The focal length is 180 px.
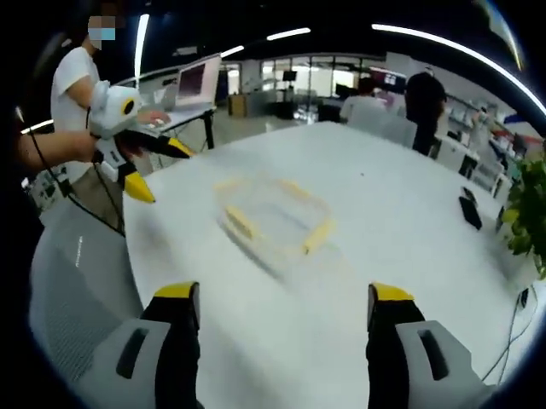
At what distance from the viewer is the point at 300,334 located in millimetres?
173

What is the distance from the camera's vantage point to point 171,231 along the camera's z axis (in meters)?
0.301

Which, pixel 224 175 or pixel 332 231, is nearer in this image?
pixel 332 231

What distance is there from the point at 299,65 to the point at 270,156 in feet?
16.998

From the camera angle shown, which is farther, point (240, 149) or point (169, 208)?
point (240, 149)

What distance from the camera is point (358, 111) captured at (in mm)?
992

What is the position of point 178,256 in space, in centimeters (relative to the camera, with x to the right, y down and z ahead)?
(-16.7, 8.2, 25.8)

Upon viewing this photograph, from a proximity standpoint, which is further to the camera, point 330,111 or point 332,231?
point 330,111

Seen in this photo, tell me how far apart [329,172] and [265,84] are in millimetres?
5362

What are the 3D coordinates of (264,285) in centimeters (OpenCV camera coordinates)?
(-2.0, 10.7, 22.9)

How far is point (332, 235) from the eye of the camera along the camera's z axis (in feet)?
0.984

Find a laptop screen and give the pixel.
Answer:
(191, 82)

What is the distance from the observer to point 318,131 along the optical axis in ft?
2.763

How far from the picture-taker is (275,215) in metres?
0.341

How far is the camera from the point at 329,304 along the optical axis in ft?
0.666

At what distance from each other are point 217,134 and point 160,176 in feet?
10.510

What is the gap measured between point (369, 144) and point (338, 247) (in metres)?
0.656

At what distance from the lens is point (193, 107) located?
25.34 inches
